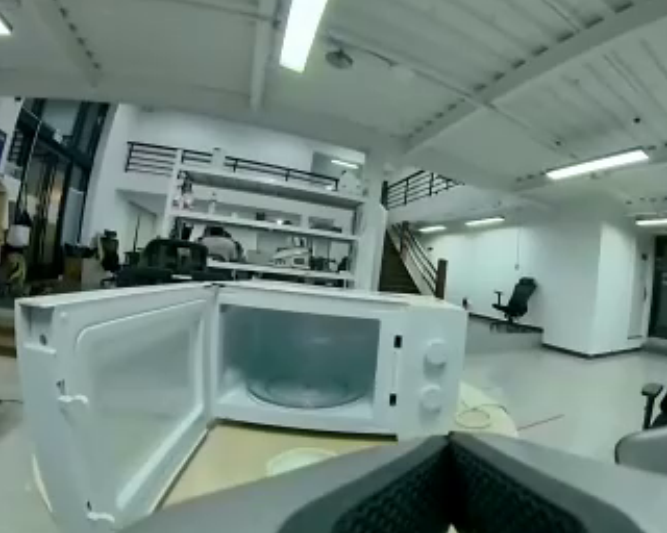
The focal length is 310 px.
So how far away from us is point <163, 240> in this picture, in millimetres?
about 1455 mm
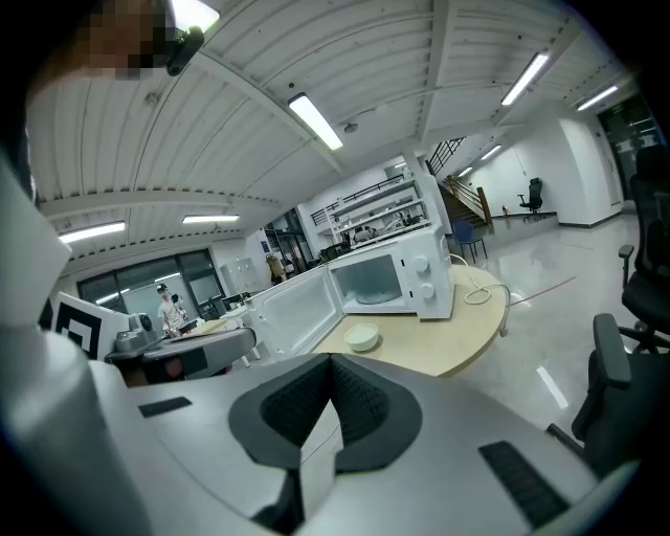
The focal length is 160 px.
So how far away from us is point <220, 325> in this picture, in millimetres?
about 1882 mm
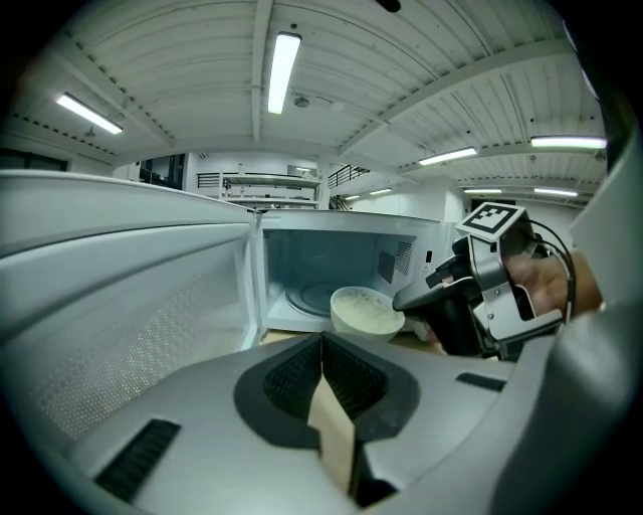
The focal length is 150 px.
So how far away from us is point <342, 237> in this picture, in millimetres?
about 520 mm
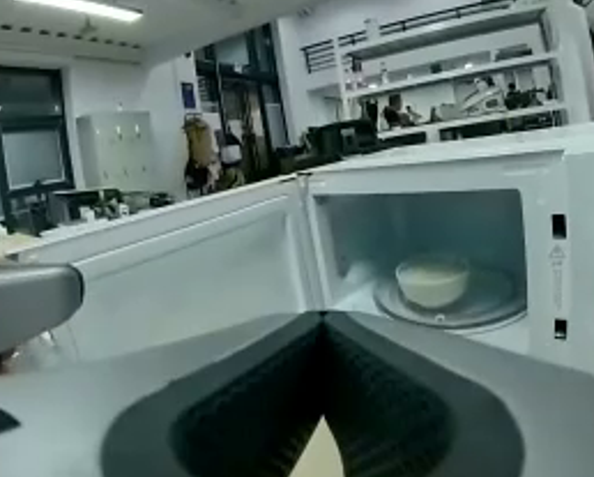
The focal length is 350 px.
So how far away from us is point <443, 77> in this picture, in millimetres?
about 2638 mm
